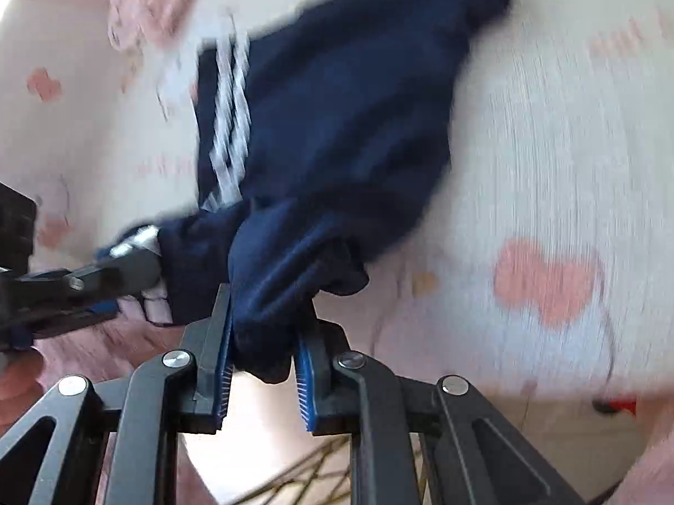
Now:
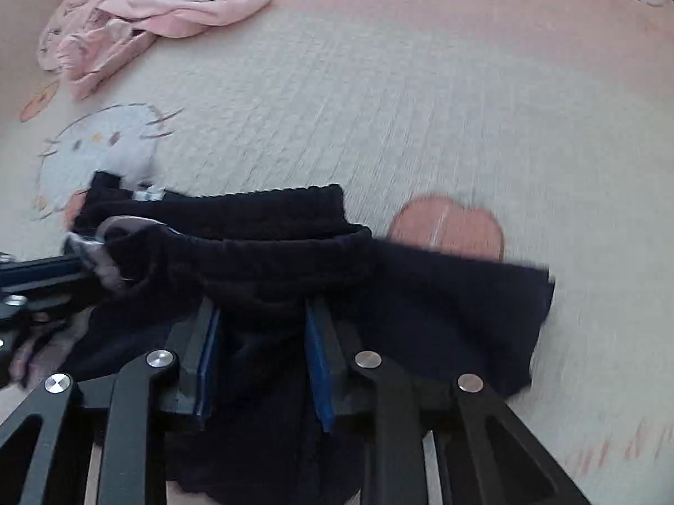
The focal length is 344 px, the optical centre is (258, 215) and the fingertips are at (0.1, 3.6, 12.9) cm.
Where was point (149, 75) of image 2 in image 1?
[206, 3]
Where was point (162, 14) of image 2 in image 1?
out of view
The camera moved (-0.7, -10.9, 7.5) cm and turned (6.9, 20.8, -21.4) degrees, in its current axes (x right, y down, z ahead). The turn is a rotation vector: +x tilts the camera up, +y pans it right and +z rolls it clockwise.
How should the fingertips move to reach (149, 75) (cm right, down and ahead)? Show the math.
In image 1: (206, 3)
Lens distortion: too large to triangulate
Estimated depth ≈ 21.6 cm
Right of the camera ≈ -7.6 cm
Down from the camera ≈ -9.7 cm
From the fingertips = (right, down, depth) - fingertips = (-7.6, -9.7, 21.6) - (0.1, 3.6, 12.9) = (-7.7, -13.3, 8.7) cm
Between the fingers? no
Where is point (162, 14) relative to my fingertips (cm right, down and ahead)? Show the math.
In image 1: out of view, so can't triangulate
Estimated depth ≈ 22.4 cm
Right of the camera ≈ -7.3 cm
Down from the camera ≈ -15.4 cm
From the fingertips = (right, down, depth) - fingertips = (-7.3, -15.4, 22.4) - (0.1, 3.6, 12.9) = (-7.4, -19.0, 9.5) cm
Between the fingers? no
